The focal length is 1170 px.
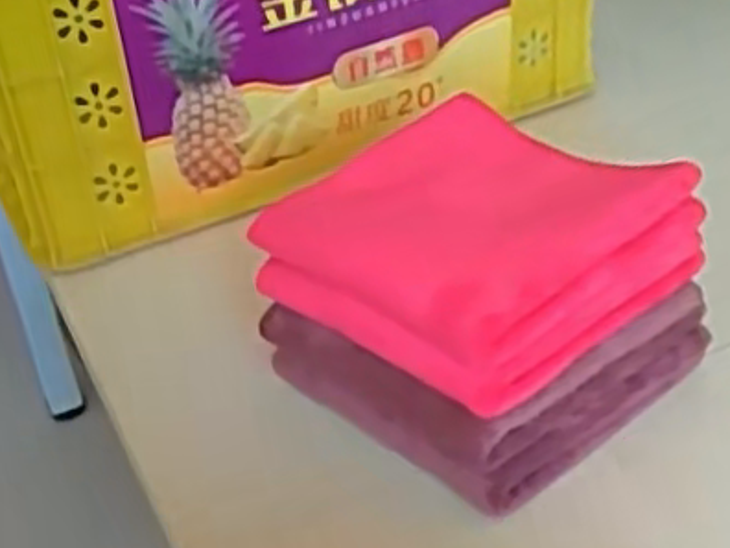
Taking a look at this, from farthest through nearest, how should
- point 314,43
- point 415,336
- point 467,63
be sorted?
point 467,63 → point 314,43 → point 415,336

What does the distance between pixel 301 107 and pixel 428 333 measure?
31.9 centimetres

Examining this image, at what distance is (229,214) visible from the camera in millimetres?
812

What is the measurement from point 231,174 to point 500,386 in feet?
1.155

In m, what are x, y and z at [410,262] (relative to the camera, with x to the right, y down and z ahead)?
(0.021, -0.005, 0.556)

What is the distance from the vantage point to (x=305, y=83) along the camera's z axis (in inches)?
31.32

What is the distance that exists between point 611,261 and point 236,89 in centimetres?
32.2

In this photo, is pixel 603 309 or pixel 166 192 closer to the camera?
pixel 603 309

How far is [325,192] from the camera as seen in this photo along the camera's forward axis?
63.3 centimetres

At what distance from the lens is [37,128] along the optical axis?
2.429 ft

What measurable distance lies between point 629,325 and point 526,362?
7.5cm

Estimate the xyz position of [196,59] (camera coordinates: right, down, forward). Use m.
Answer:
(-0.109, -0.138, 0.751)

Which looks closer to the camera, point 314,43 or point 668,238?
point 668,238

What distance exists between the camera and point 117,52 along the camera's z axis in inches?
28.68

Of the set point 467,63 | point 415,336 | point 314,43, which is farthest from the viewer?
point 467,63

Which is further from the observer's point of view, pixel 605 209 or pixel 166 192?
pixel 166 192

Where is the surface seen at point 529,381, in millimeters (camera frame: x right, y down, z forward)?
(74, 48, 537)

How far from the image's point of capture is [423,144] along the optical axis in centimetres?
63.9

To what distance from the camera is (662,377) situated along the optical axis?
0.607 m

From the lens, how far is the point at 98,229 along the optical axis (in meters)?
0.797

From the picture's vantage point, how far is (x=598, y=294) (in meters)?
0.549

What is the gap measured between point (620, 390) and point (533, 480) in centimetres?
6.7

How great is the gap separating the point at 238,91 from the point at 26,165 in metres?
0.150
